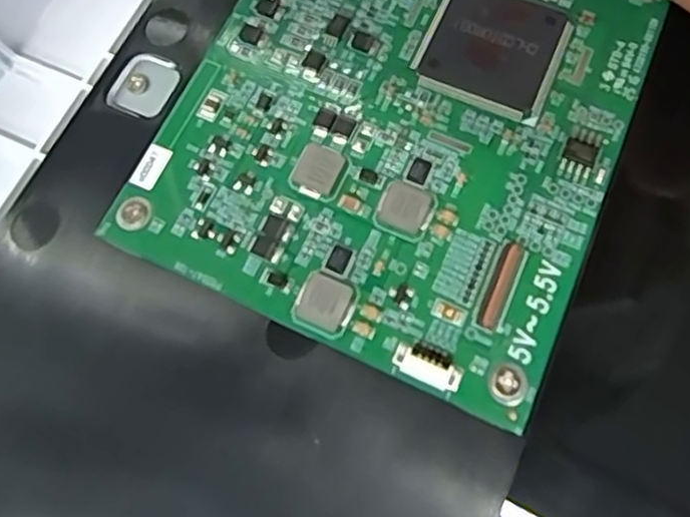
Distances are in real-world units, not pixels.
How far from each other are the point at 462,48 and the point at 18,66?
0.281 feet

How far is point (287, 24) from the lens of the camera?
11.6cm

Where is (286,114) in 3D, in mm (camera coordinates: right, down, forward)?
(-9, -24, 112)

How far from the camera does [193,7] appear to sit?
12.5 cm

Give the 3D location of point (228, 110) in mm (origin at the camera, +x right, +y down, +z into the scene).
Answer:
(-19, -25, 114)

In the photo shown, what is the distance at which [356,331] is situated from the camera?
103mm

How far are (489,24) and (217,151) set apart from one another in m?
0.05

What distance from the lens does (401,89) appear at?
111 mm

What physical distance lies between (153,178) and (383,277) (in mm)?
40

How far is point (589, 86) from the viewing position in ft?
0.35

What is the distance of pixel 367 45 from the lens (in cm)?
11.3

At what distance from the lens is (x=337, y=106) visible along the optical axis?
0.11 metres

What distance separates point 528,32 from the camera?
0.11m

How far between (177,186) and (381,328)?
40 mm

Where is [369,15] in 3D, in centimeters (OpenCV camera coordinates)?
(0.4, -4.2, 11.5)

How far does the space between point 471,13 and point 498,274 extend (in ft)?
0.14

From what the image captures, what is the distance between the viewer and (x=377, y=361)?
10.2cm

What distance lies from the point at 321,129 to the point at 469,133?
24mm
